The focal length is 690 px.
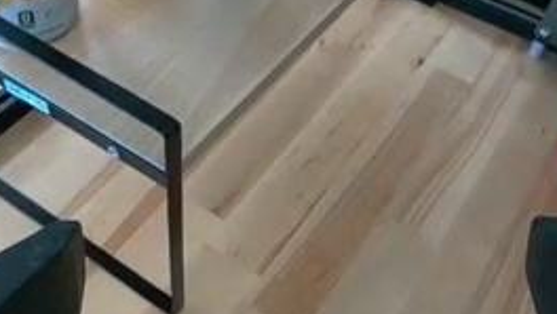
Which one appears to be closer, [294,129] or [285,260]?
[285,260]

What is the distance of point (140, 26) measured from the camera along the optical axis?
39.2cm

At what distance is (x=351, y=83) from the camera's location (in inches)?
23.34

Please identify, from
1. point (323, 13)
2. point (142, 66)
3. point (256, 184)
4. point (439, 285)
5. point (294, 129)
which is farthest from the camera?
point (294, 129)

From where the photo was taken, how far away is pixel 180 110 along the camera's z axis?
354 mm

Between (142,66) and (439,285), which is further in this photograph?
(439,285)

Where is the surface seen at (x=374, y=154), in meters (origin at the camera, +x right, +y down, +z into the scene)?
(0.075, -0.002, 0.544)

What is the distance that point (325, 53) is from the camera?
61.4 cm

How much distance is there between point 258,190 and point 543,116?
259 mm

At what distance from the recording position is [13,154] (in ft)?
1.671

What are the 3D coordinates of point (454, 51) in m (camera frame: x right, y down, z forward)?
(0.161, -0.097, 0.632)

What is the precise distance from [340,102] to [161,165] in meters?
0.276

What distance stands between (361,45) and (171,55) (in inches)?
11.27

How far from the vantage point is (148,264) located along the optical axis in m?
0.462

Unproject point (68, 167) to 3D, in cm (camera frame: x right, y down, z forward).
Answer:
(-15.8, 0.8, 50.7)

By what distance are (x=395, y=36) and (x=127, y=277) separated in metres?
0.338

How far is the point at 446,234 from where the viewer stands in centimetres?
50.1

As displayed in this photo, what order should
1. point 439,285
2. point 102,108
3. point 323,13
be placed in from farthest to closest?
point 439,285
point 323,13
point 102,108

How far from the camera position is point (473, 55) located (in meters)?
0.632

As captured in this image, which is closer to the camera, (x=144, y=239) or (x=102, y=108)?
(x=102, y=108)

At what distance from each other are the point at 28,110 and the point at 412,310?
33.1 cm

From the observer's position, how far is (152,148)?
1.093 ft

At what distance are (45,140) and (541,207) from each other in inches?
15.03
